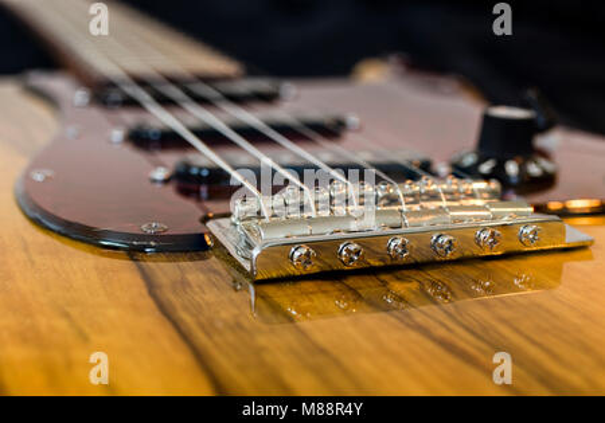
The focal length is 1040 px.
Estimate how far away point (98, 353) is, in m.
0.186
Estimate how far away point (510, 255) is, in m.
0.233
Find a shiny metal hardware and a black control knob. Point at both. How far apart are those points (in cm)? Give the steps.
Shiny metal hardware: pixel (386, 230), depth ≈ 22.4 cm
Black control knob: pixel (507, 152), depth ≈ 28.0 cm
Difference in the image plane ≈ 4.2 cm
Depth difference = 28.0 - 22.4 = 5.6 cm
Total distance = sqrt(difference in the image plane^2 + depth difference^2) = sqrt(4.2^2 + 5.6^2) = 7.0 cm
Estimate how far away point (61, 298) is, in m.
0.205
